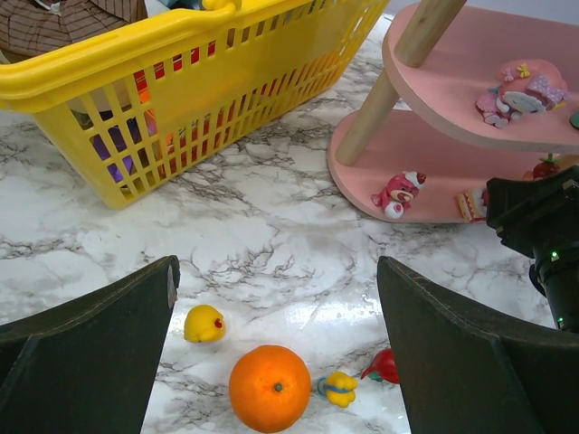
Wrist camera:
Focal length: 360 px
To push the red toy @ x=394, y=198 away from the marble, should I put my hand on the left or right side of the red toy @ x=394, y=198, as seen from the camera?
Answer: Left
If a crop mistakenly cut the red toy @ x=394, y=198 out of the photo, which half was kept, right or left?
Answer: Left
